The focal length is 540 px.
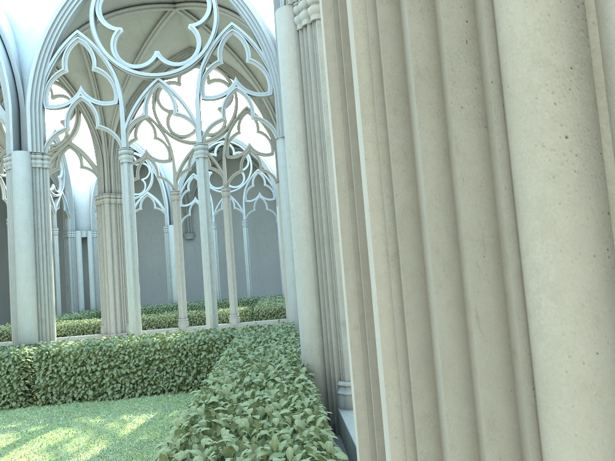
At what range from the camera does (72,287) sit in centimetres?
2104

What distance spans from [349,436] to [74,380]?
19.0ft

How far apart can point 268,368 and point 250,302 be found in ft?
55.2

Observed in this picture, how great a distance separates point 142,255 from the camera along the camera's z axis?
26.2 m

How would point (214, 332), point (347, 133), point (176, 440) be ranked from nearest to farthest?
point (347, 133), point (176, 440), point (214, 332)

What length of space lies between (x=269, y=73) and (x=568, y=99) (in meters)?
9.22

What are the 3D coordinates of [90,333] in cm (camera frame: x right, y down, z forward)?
(-555, 262, 1387)

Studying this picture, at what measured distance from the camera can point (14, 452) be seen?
5.65m

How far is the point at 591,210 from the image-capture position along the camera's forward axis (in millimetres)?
722

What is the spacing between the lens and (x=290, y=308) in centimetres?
922

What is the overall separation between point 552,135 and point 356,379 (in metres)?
0.77

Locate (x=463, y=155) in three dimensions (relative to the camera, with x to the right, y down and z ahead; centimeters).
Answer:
(24, -11, 83)

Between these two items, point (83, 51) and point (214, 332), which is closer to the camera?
point (214, 332)

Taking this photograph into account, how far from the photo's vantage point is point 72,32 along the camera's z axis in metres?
10.1

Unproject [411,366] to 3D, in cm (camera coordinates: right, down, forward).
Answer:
(17, 22, 87)

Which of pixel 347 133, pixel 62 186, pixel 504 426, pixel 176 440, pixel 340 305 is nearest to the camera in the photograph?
pixel 504 426

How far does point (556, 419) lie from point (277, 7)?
9325 millimetres

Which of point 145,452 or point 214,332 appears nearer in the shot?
point 145,452

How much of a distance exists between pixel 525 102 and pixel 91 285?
22.8m

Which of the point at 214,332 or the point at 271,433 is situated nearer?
the point at 271,433

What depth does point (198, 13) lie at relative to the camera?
40.2ft

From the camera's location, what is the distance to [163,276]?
2617 centimetres

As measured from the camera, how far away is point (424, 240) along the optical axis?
869 mm
